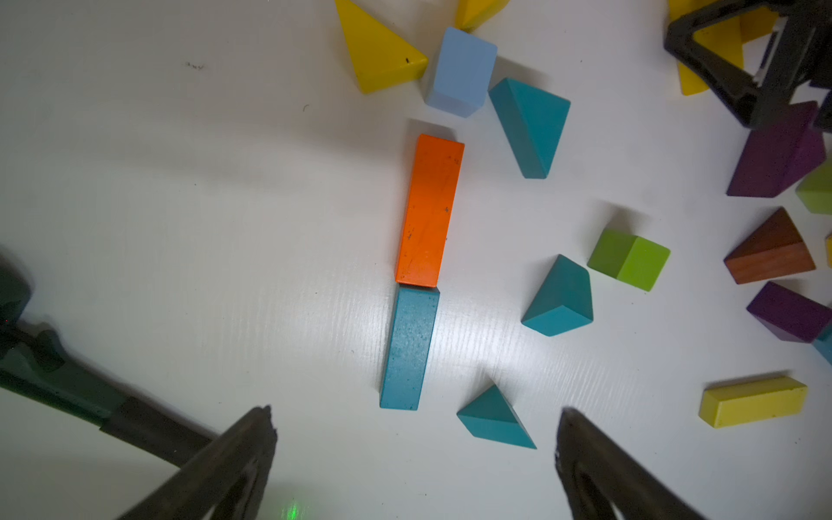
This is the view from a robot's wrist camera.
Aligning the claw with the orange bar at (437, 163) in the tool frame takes 1.4 cm right and 5.6 cm up.
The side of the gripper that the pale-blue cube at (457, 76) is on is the right.
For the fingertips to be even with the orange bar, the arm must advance 12.4 cm.
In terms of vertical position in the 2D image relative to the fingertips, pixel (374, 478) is further down.
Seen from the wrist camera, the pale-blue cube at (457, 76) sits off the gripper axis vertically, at 9.9 cm up.
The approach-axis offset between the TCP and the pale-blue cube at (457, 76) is 11.7 cm.
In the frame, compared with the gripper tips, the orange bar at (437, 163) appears higher.
